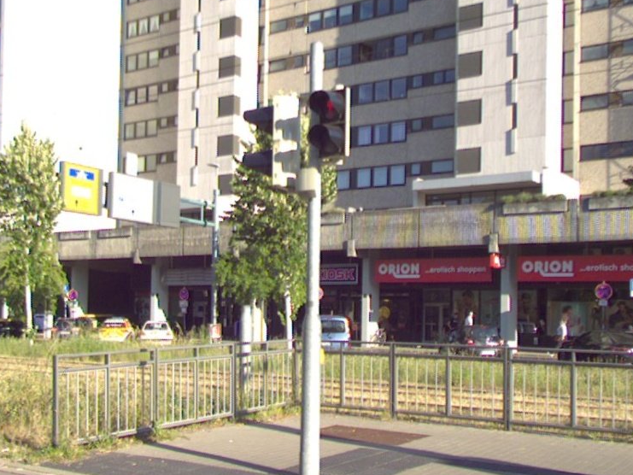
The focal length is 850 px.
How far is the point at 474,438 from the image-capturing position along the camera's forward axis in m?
9.43

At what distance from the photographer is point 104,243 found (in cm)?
5161

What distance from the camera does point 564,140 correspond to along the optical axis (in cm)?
5102

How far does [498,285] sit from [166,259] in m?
19.9

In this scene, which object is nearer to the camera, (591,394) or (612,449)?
(612,449)

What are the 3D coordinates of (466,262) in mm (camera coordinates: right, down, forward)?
(6968, 1199, 40784)

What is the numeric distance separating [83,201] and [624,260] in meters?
22.7

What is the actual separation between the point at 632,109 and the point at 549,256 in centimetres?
1036

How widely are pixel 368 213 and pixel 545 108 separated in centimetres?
1133

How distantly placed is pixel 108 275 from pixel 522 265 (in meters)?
36.4

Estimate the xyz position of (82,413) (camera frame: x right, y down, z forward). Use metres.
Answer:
(-2.62, 1.93, 9.27)

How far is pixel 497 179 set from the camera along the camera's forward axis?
149 feet

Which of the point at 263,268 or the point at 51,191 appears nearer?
the point at 51,191

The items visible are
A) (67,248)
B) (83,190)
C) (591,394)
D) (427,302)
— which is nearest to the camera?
(591,394)

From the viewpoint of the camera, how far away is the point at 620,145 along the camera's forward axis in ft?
161

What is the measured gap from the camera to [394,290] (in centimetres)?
4880

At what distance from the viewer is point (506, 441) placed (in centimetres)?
929

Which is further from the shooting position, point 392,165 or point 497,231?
point 392,165

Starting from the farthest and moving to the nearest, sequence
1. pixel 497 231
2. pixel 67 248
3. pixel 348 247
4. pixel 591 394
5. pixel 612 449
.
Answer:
pixel 67 248 → pixel 348 247 → pixel 497 231 → pixel 591 394 → pixel 612 449

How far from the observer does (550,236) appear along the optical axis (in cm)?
3744

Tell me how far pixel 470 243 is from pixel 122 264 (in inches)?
1116

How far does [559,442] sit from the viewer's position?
30.2 feet

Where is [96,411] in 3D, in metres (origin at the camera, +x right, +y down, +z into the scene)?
(-2.16, 1.65, 8.11)
